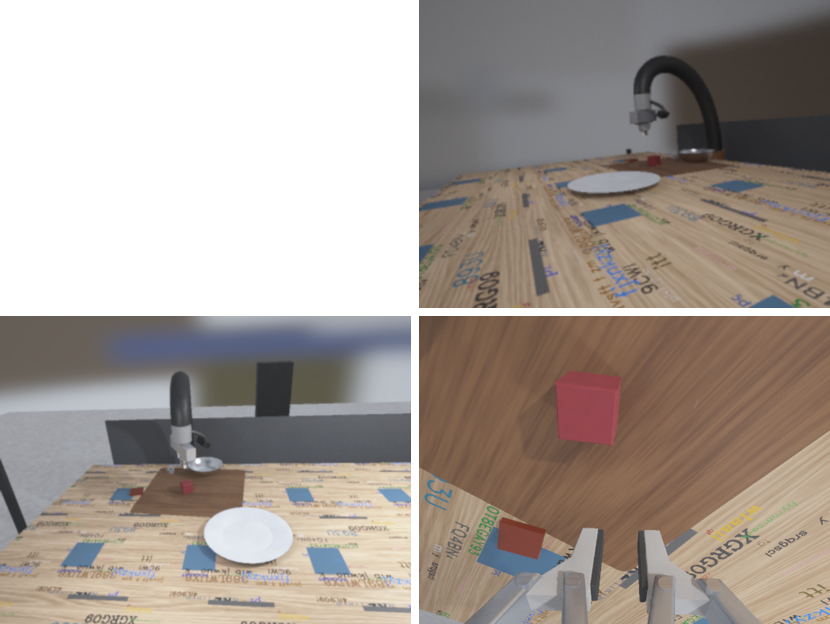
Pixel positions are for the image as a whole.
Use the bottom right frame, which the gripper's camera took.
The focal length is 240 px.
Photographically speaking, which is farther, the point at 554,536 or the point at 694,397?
the point at 554,536

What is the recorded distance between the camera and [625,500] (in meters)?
0.254

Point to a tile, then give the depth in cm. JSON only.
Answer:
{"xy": [520, 538], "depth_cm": 28.8}

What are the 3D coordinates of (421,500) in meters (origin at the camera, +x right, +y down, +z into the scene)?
(-0.236, 0.036, 0.275)

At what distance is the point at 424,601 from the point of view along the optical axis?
1.354 feet

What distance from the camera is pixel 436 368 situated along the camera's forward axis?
19.0 centimetres

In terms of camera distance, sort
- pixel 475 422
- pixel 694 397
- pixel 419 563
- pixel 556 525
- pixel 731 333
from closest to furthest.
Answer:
1. pixel 731 333
2. pixel 694 397
3. pixel 475 422
4. pixel 556 525
5. pixel 419 563

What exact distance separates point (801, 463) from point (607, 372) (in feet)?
0.627

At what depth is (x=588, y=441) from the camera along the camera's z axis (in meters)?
0.172

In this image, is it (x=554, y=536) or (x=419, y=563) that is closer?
(x=554, y=536)

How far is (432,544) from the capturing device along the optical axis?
12.62 inches

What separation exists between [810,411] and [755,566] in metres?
0.203

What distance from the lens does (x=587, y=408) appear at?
0.158m

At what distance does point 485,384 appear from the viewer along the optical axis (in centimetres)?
19.5

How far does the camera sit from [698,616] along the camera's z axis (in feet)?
1.249

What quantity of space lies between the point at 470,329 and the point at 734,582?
0.396 m

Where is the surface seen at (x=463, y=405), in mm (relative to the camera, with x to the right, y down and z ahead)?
(-140, -56, 206)

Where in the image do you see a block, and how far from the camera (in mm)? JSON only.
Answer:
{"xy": [587, 406], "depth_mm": 158}

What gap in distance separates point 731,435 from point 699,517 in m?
0.099
